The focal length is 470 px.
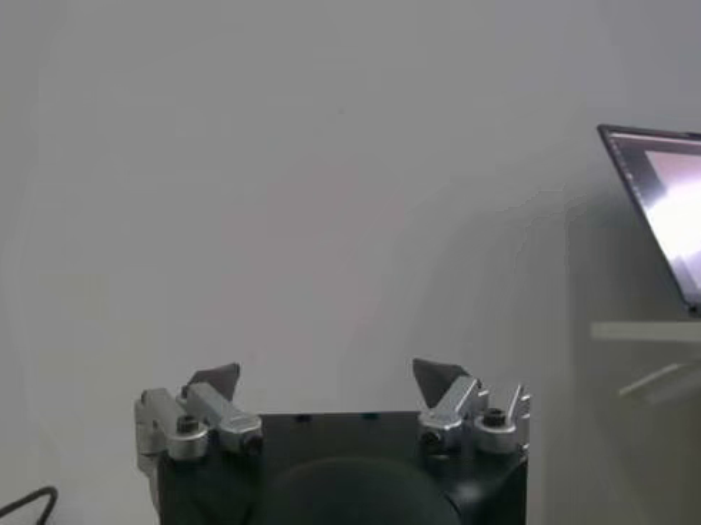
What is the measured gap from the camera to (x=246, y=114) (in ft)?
1.792

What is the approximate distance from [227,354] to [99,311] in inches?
5.78

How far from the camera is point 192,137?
1.742 feet

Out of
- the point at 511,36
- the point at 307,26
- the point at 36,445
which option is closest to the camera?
the point at 36,445

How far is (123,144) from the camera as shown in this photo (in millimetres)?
514

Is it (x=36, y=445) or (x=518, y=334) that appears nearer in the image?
(x=36, y=445)

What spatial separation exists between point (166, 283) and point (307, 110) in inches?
10.27

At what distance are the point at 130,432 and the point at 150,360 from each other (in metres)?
0.079

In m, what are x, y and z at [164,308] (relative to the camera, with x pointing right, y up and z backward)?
(-0.206, -0.051, -0.506)

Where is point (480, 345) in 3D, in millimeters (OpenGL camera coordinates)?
(157, -102, -584)

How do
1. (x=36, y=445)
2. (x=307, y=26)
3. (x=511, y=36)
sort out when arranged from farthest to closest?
(x=511, y=36) > (x=307, y=26) > (x=36, y=445)

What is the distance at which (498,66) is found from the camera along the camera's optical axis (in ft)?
2.067

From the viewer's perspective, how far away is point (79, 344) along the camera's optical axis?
483mm

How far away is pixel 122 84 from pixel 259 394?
0.384m

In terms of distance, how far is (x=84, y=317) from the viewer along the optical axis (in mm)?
487

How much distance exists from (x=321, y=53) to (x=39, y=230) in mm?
383

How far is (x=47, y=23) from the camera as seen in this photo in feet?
1.662

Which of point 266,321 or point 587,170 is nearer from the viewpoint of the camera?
point 266,321

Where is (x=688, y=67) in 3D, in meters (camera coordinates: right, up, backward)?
(0.481, 0.278, -0.708)

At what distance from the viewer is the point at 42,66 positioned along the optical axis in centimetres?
50.2

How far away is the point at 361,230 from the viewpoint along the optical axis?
0.565m

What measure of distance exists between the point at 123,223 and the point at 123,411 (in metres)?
0.205

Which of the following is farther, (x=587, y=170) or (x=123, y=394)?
(x=587, y=170)
